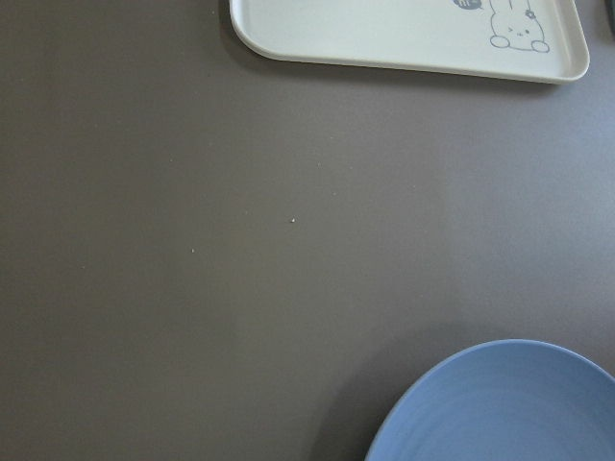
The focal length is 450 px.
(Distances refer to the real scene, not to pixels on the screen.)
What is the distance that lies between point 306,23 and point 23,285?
258 millimetres

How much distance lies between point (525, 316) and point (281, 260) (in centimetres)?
17.8

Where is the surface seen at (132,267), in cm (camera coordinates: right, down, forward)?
(-10.3, 2.0, 26.1)

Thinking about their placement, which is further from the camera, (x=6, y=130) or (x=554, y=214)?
(x=554, y=214)

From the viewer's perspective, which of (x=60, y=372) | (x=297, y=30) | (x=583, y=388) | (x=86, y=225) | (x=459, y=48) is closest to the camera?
(x=60, y=372)

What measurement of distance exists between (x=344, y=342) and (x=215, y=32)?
231 millimetres

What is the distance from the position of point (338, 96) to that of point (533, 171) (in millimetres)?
166

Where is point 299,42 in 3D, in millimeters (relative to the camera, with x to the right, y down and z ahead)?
(-6, -140, 328)

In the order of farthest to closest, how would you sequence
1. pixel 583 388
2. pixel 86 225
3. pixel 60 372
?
pixel 583 388
pixel 86 225
pixel 60 372

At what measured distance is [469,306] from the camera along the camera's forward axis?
307 mm

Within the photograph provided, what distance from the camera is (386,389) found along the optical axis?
10.93 inches

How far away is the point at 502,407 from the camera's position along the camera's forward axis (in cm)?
28.8

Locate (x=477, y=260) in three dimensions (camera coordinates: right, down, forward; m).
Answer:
(0.120, 0.020, 0.318)

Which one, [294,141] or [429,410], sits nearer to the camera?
[429,410]

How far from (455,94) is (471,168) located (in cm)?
6.3

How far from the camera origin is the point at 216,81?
0.306 meters

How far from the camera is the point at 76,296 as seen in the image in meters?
0.250

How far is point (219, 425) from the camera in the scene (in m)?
0.249

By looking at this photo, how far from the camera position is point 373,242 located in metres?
0.302

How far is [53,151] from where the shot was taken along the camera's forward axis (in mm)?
268

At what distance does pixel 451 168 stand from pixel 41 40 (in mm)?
291

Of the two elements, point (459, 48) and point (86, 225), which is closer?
point (86, 225)

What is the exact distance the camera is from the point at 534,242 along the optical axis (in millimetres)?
334
